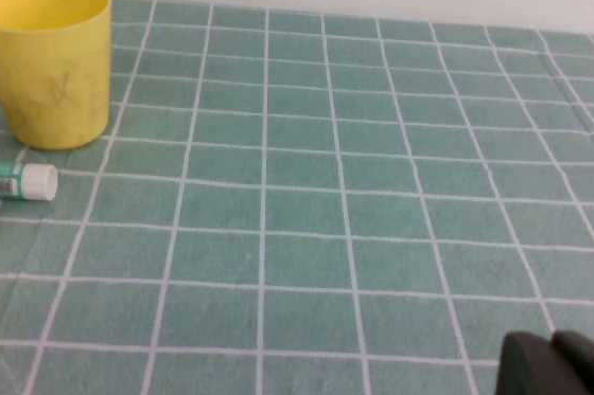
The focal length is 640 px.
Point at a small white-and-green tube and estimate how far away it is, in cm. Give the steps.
Location: (13, 181)
Edge pixels: (21, 198), (23, 164)
Span in the image = sqrt((23 - 21)^2 + (198 - 164)^2) = 34 px
Physical span ≈ 1.8 cm
Distance from the camera = focal length * physical span / span in the image = 640 * 1.8 / 34 = 33.9 cm
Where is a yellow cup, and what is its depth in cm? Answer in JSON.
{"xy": [60, 89], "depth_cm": 36.4}
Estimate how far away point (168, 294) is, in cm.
29.8
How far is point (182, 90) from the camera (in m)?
0.424
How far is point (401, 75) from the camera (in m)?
0.466
